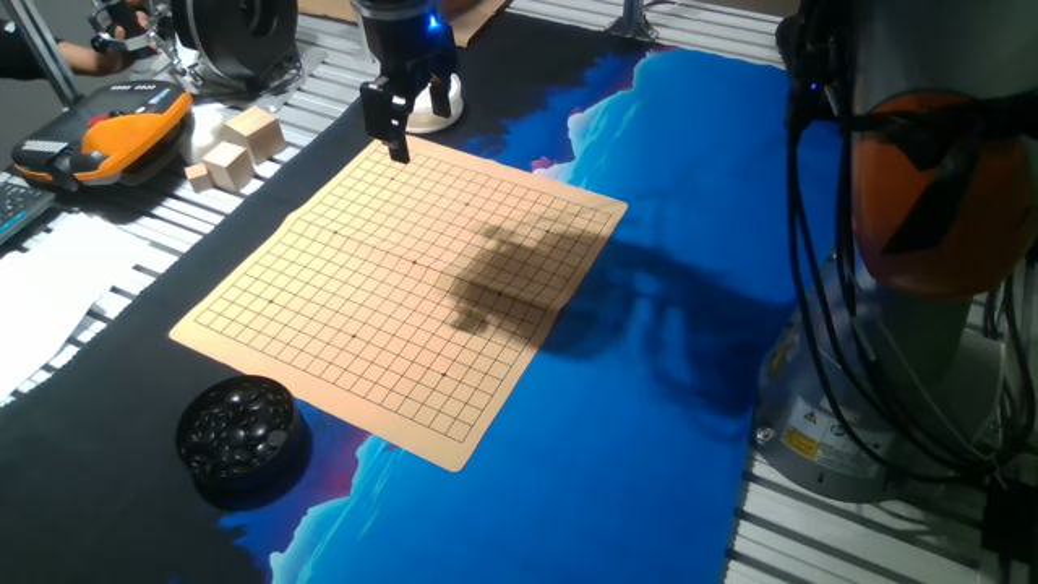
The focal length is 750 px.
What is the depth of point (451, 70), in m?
0.833
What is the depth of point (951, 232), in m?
0.480
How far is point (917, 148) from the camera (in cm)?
47.5
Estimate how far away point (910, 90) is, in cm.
46.9
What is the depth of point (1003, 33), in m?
0.436
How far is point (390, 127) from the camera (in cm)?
74.7
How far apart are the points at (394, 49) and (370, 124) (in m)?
0.079
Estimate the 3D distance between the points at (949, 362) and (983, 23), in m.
0.317
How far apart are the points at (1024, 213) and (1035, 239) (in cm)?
2.3
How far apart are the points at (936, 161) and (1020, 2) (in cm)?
9.7
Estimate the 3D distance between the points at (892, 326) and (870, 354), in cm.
3.1
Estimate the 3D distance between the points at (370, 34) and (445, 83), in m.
0.121
